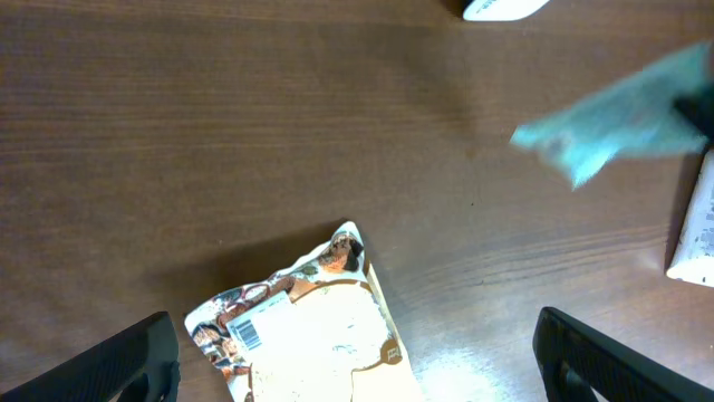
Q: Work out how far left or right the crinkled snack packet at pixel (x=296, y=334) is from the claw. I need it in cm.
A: left by 5.0
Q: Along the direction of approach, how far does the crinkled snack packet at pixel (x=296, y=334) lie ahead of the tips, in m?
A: 0.142
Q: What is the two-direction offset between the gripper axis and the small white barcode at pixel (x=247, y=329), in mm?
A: left by 84, down by 134
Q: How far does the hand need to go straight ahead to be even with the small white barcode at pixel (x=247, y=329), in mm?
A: 130
